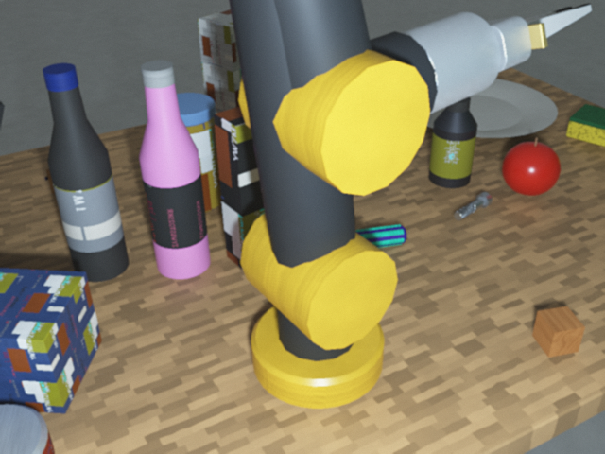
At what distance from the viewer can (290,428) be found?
0.573 meters

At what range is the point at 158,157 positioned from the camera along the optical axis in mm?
671

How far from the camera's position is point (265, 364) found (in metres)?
0.591

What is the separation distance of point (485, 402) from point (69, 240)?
1.473 ft

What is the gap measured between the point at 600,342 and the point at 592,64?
3.050 m

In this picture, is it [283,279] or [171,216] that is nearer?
[283,279]

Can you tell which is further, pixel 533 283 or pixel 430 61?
pixel 533 283

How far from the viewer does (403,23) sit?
3952mm

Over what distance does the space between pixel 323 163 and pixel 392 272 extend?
6.45 inches

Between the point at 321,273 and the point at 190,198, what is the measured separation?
23.4 cm

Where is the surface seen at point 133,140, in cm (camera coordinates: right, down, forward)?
(-25.7, -13.2, 104.0)

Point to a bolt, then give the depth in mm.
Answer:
[474, 205], 841 mm

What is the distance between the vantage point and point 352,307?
0.549 meters

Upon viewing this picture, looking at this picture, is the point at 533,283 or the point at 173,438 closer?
the point at 173,438

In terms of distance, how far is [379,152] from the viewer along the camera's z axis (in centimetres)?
45.5

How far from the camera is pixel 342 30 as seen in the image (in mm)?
420

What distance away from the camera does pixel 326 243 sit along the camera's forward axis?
1.708ft

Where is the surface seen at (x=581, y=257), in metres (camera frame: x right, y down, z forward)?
(0.315, 0.035, 0.770)
